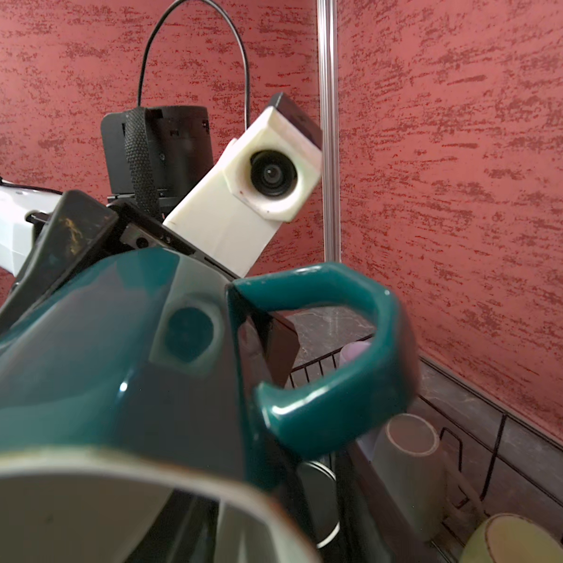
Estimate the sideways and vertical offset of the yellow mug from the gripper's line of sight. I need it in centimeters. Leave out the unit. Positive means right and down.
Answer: (+17.9, +18.9)
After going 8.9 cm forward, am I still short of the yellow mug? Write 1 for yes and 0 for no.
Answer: 0
